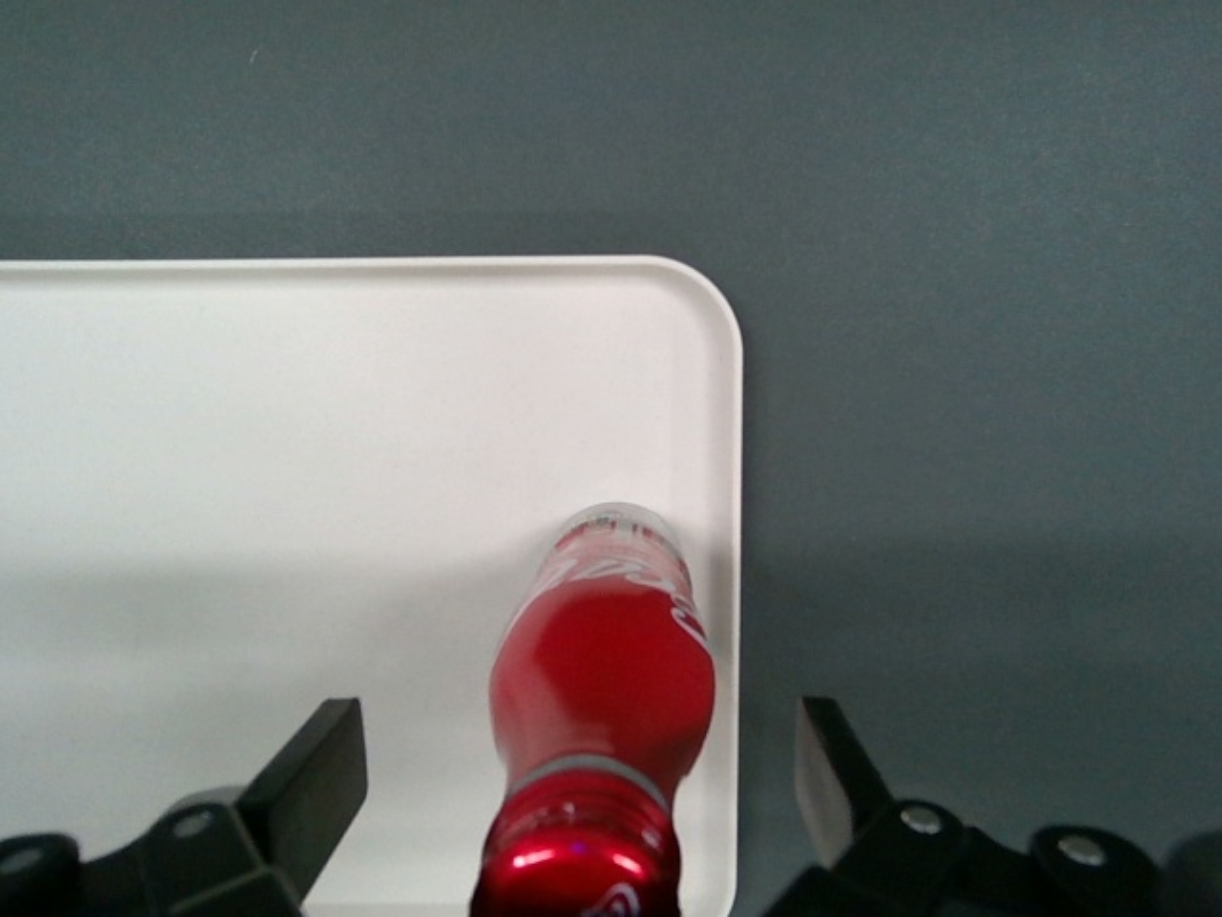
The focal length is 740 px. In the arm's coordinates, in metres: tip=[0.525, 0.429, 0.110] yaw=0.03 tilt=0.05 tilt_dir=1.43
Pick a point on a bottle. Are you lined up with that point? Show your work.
Bottle: at (600, 692)
Where the gripper would land: (574, 711)
Offset right in the image: about 0.006 m
Offset up in the image: about 0.011 m
Image right, in the arm's axes = (cos(yaw), sin(yaw)) = (cos(0.03), sin(0.03)) = (1.000, 0.030)
Image up, in the arm's axes = (-sin(yaw), cos(yaw)) = (-0.030, 1.000)
Move = offset right * image right + offset up * image up = 0.006 * (1.000, 0.030) + 0.011 * (-0.030, 1.000) = (0.006, 0.011) m
Target = tip + move = (0.525, 0.429) + (0.006, 0.011) = (0.531, 0.440) m
Length of the move = sqrt(0.006^2 + 0.011^2) = 0.013 m
Lined up (within 0.02 m)? 0.013 < 0.02, so yes
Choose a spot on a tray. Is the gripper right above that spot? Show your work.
Tray: at (291, 478)
Where the gripper would land: (574, 711)
Offset right in the image: about -0.112 m
Offset up in the image: about 0.038 m
Image right, in the arm's axes = (cos(yaw), sin(yaw)) = (cos(0.03), sin(0.03)) = (1.000, 0.030)
Image up, in the arm's axes = (-sin(yaw), cos(yaw)) = (-0.030, 1.000)
Move = offset right * image right + offset up * image up = -0.112 * (1.000, 0.030) + 0.038 * (-0.030, 1.000) = (-0.113, 0.035) m
Target = tip + move = (0.525, 0.429) + (-0.113, 0.035) = (0.412, 0.464) m
Length of the move = sqrt((-0.113)^2 + 0.035^2) = 0.118 m
Lined up (within 0.02 m)? 0.118 >= 0.02, so no
